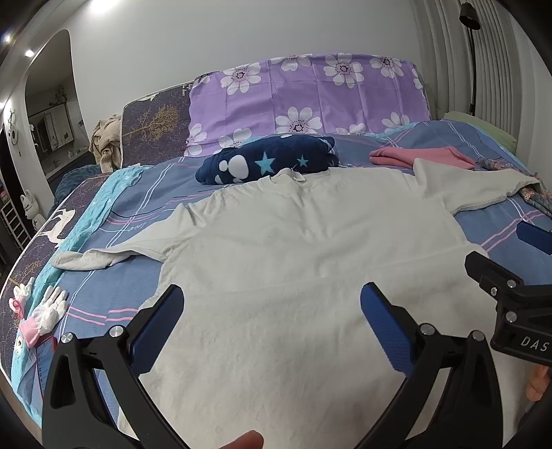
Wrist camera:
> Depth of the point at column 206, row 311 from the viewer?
8.4 in
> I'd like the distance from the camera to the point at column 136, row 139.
41.1 in
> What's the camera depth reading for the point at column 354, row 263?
9.4 in
